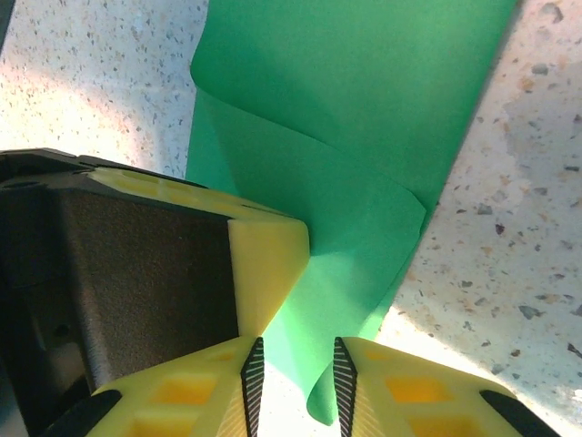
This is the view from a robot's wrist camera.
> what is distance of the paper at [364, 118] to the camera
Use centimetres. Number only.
9.8
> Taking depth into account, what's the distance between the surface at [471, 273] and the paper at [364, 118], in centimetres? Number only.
5.0
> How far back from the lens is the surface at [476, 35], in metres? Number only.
0.079
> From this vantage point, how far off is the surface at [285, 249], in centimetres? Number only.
10.0
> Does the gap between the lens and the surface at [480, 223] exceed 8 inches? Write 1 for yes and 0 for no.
0
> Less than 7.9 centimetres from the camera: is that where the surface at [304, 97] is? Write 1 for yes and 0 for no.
0
